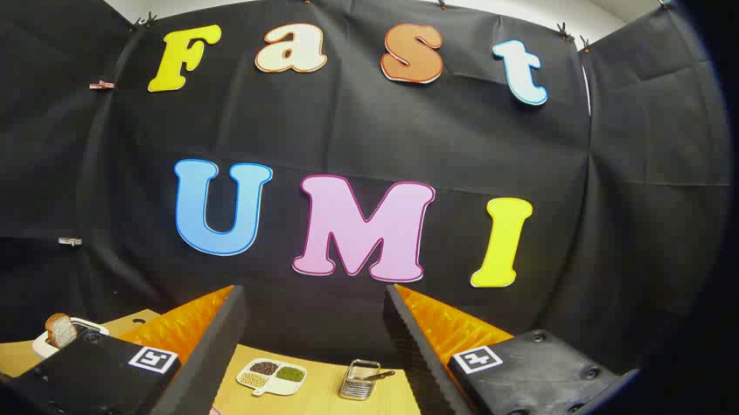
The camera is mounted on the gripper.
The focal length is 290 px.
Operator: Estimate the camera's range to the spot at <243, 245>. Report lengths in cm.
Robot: 71.4cm
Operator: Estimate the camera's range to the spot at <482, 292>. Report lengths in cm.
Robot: 72.0cm
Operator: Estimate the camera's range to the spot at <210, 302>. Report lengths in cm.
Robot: 11.5cm
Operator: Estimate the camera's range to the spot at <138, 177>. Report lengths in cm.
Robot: 72.6cm
